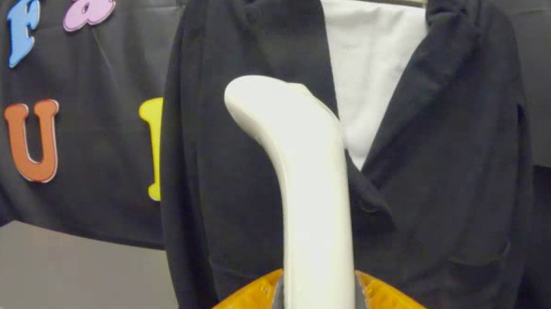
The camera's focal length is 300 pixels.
The depth of point (x=307, y=293) is 10.7 cm.
Between point (x=287, y=42) and point (x=275, y=288), the greater distance from the camera belongs to point (x=287, y=42).
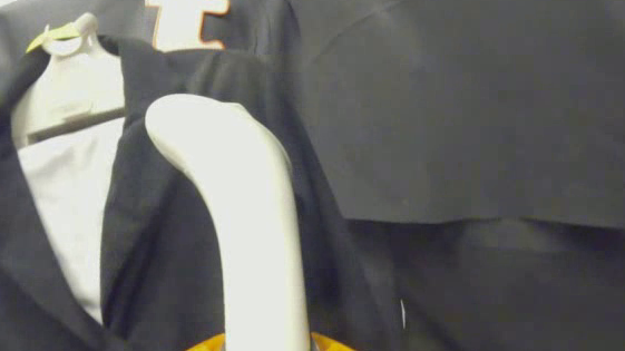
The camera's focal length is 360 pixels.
The depth of point (x=575, y=249) is 32.4 cm.
Between point (x=315, y=171) and point (x=50, y=222), the greater distance from the camera belongs to point (x=315, y=171).
